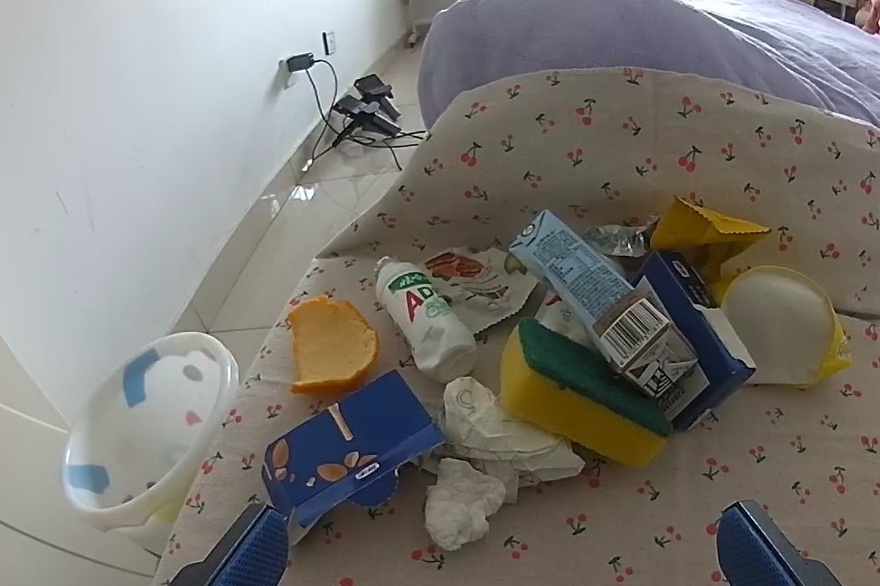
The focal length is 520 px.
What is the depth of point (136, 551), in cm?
50.7
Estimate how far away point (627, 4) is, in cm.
30.6
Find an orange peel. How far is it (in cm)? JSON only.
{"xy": [332, 346], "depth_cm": 33.5}
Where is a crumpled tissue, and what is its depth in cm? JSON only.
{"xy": [461, 500], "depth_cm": 25.1}
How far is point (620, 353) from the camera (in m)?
0.24
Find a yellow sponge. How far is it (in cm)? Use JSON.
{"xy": [578, 400], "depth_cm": 23.6}
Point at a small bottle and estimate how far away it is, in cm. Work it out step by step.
Position in the image: (424, 317)
Endpoints: (401, 330), (447, 303)
Span in the image = sqrt((447 - 401)**2 + (330 - 303)**2) = 53 px
True span ~ 3.4 cm
Depth = focal length * true span / span in the image = 520 * 3.4 / 53 = 33.4 cm
